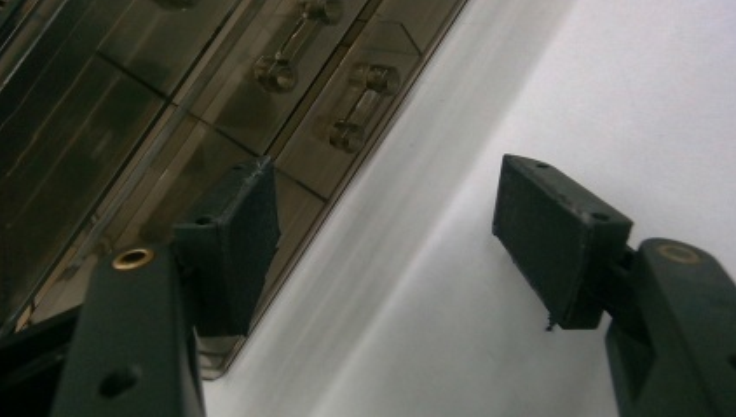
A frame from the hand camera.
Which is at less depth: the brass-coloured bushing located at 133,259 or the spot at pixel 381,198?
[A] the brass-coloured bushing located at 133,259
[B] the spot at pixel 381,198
[A] the brass-coloured bushing located at 133,259
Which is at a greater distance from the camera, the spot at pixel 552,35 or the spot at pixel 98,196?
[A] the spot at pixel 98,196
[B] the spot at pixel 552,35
[B] the spot at pixel 552,35
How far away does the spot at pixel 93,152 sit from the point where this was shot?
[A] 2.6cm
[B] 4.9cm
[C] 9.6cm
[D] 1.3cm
[C] 9.6cm
